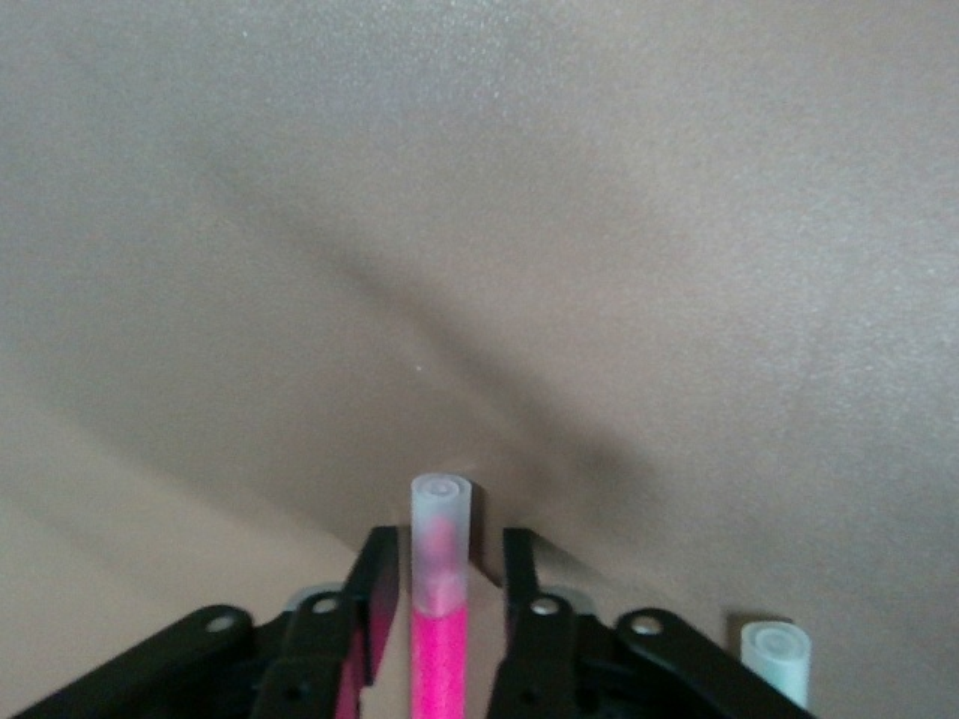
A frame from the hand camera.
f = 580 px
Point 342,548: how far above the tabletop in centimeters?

Its height is 0.0 cm.

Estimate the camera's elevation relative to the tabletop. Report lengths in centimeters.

The camera is at 13.4 cm.

